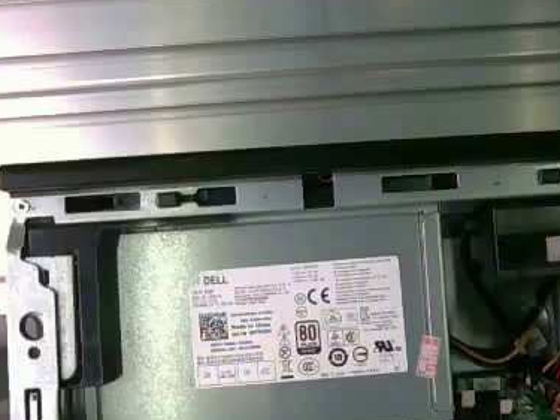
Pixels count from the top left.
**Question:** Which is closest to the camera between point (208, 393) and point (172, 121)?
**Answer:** point (208, 393)

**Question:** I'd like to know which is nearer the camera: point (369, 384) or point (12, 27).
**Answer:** point (369, 384)

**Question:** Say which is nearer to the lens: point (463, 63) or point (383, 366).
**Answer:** point (383, 366)

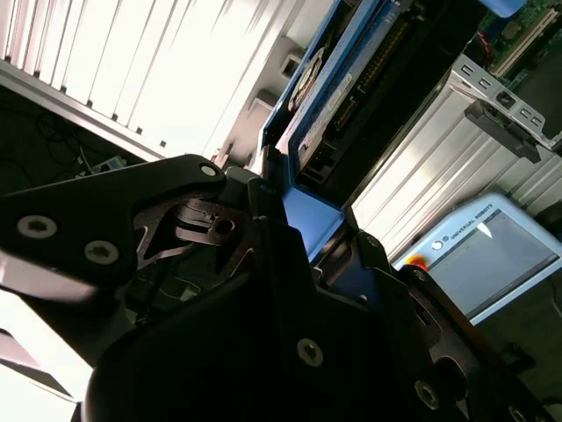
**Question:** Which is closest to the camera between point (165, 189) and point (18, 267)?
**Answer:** point (18, 267)

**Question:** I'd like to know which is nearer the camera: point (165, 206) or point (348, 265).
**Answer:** point (165, 206)

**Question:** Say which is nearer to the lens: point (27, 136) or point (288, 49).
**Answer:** point (288, 49)

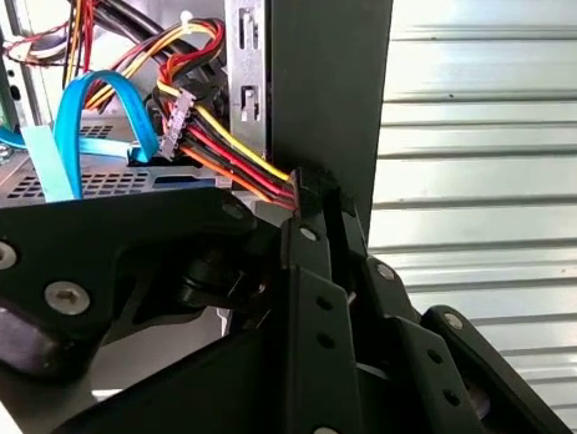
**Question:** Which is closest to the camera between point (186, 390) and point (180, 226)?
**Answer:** point (186, 390)

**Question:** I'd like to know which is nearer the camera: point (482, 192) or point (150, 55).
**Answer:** point (150, 55)

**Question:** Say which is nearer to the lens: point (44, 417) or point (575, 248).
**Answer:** point (44, 417)

